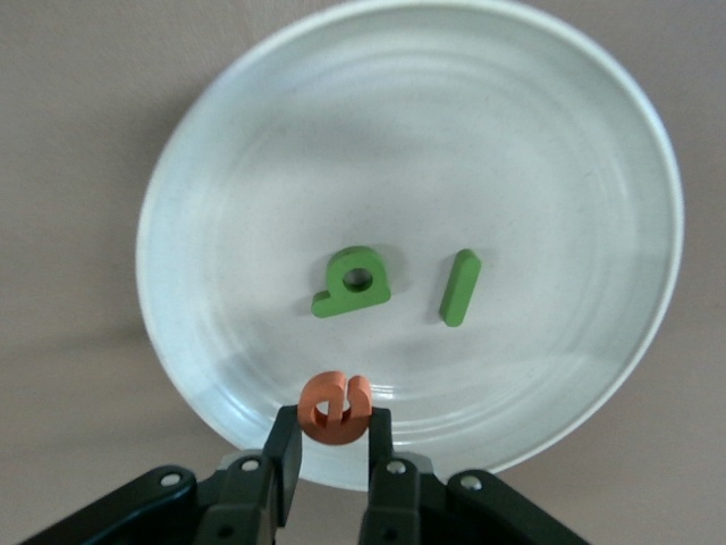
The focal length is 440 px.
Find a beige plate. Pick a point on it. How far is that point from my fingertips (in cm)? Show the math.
Where the fingertips would meet: pixel (336, 434), depth ≈ 16.4 cm
Beige plate: pixel (511, 170), depth ≈ 16.6 cm
Ahead = object depth - fingertip depth = 16.6 - 16.4 = 0.2 cm
Right of the fingertips ≈ 6.6 cm
Down from the fingertips ≈ -9.9 cm
Straight-line distance = √(ahead² + right² + down²) = √(0.2² + 6.6² + (-9.9)²) = 11.9 cm
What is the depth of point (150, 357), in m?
0.20
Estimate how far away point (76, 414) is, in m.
0.21
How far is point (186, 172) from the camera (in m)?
0.14
